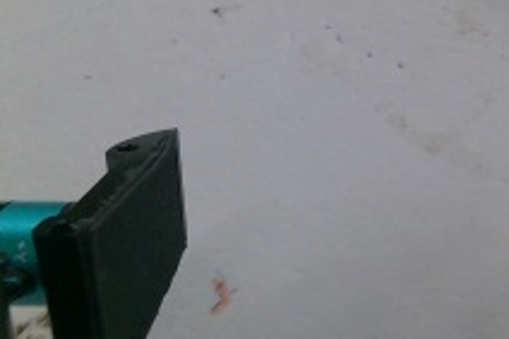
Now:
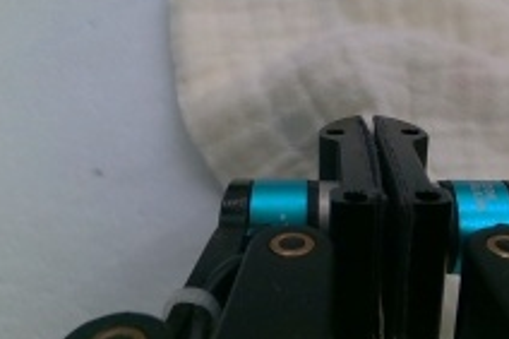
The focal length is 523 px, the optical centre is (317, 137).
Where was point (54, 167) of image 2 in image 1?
[63, 78]
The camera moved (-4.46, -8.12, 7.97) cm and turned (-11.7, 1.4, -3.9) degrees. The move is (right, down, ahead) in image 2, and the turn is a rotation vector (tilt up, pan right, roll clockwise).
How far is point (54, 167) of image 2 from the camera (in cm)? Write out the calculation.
In image 1: (63, 78)
Lens distortion: small
With the camera's turn undone = (63, 78) rotated by (11.7, -1.4, 3.9) degrees = (43, -55)
Parallax in y = -55 − 167 = -222 px
Pixels from centre = -55 − 137 = -192 px
Depth = (focal length × move down − pixels from centre × move ahead) / parallax = (523 × (-8.12) − (-192) × 7.97) / (-222) = (-4246.76 − (-1530.24)) / (-222) = -2716.52 / (-222) = 12.2 cm
